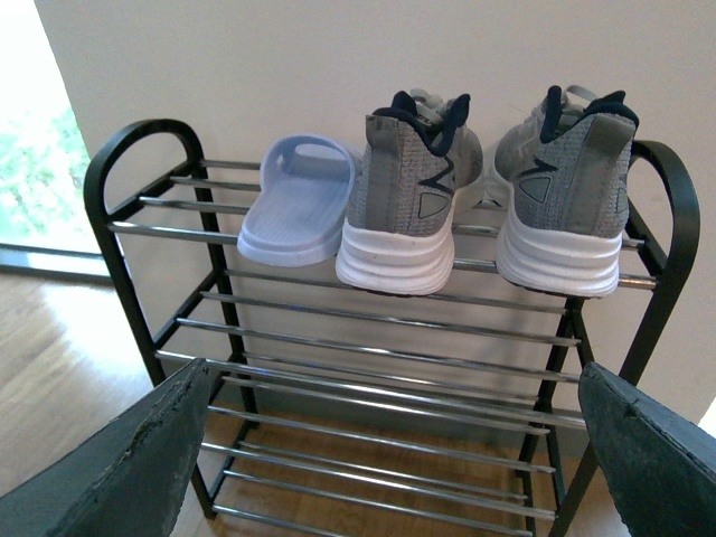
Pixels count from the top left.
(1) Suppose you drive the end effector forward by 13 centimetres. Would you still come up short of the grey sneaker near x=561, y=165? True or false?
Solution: true
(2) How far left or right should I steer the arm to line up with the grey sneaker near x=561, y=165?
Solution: 0.114 metres right
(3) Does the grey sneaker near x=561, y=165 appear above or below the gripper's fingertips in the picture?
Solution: above
